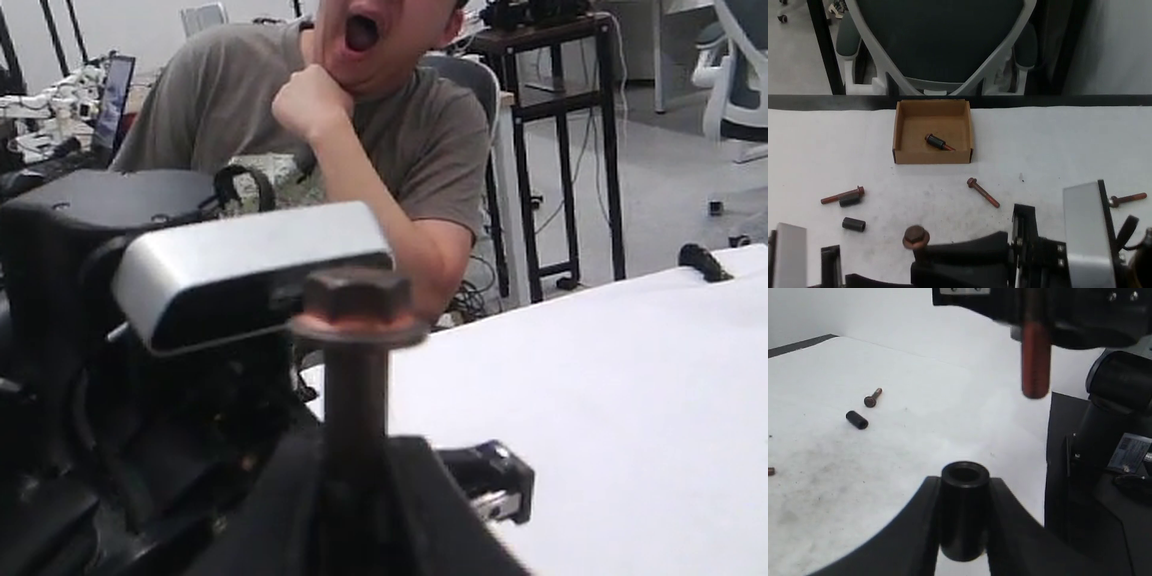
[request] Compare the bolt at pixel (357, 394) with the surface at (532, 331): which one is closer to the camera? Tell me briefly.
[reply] Looks like the bolt at pixel (357, 394).
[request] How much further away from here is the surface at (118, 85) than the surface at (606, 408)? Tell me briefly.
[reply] 1396 millimeters, approximately.
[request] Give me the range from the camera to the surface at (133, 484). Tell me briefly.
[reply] I'd estimate 216 millimeters.
